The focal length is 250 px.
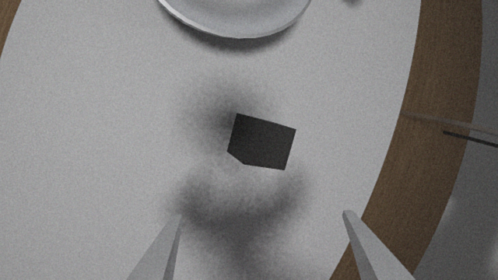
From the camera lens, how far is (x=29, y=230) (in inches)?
6.57

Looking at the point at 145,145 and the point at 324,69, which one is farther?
the point at 324,69

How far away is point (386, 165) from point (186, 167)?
2.082 metres

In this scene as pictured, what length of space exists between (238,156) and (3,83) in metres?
0.230

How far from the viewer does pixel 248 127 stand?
0.685ft

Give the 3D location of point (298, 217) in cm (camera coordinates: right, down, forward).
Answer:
(6.4, 10.0, 30.3)

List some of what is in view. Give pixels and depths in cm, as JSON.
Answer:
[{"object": "block", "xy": [260, 142], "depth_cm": 20.7}]

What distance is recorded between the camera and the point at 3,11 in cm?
61.3

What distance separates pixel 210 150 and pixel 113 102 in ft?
0.331

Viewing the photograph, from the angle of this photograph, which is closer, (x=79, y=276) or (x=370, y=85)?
(x=79, y=276)

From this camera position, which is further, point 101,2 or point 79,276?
point 79,276

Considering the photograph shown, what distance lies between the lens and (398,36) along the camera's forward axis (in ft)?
1.057

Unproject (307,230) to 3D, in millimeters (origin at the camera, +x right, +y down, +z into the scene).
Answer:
(81, 124, 317)

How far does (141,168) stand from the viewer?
20.9 centimetres

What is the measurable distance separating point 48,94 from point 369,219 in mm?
2322

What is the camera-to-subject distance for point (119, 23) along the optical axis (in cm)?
17.3

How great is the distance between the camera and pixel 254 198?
10.54 inches

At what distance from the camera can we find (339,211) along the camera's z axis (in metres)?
0.338
